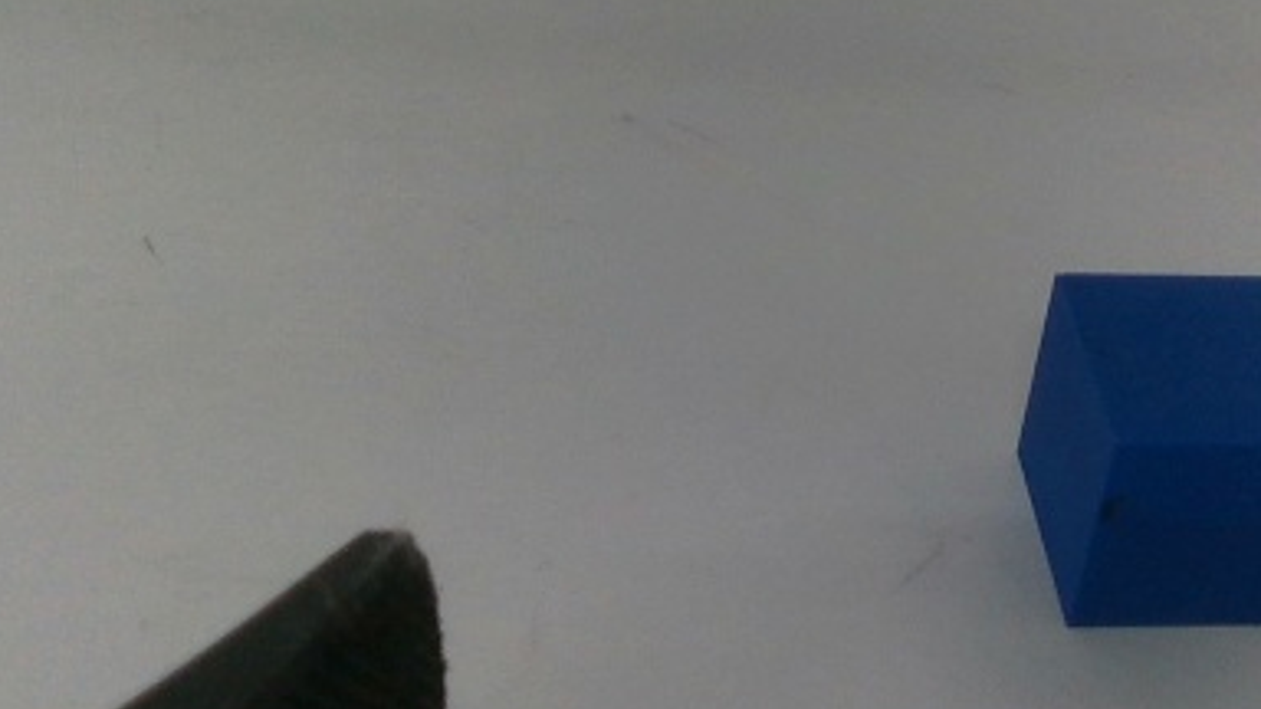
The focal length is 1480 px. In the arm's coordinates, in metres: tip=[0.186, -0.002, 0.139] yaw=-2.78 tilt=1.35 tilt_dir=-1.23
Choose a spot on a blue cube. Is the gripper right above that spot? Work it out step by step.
Blue cube: at (1190, 451)
Where the gripper would land: below the picture
Gap right in the picture: about 0.067 m
Gap up in the picture: about 0.124 m
Picture right, in the arm's axes = (cos(yaw), sin(yaw)) = (cos(-2.78), sin(-2.78)) = (-0.935, -0.354)
Picture up, in the arm's axes = (-sin(yaw), cos(yaw)) = (0.354, -0.935)
Move = gap right * picture right + gap up * picture up = 0.067 * (-0.935, -0.354) + 0.124 * (0.354, -0.935) = (-0.019, -0.140) m
Goal = tip + move = (0.186, -0.002) + (-0.019, -0.140) = (0.167, -0.142) m
Distance to move = sqrt((-0.019)^2 + (-0.140)^2) = 0.141 m
Lined up (within 0.02 m)? 0.141 >= 0.02, so no
